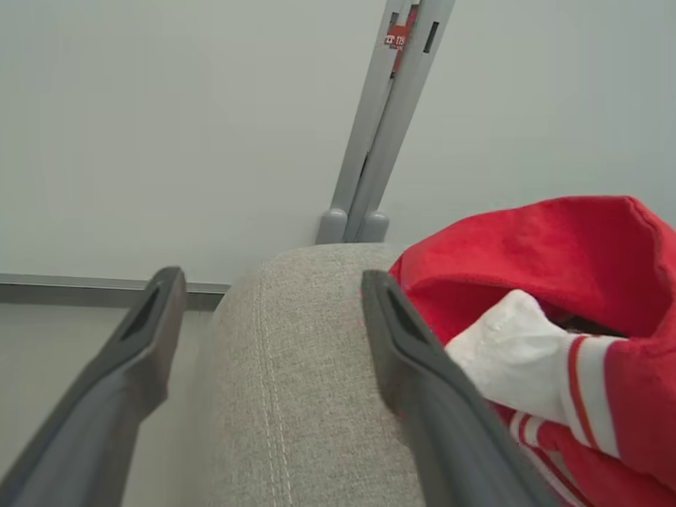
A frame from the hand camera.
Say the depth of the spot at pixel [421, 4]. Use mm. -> around 528 mm
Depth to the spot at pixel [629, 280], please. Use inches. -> around 7.6 in
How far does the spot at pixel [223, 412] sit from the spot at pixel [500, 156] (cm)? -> around 55.6 cm
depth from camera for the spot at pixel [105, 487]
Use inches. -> around 2.5 in
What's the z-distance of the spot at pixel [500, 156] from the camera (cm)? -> around 67.9 cm
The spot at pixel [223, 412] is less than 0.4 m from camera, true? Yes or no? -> yes
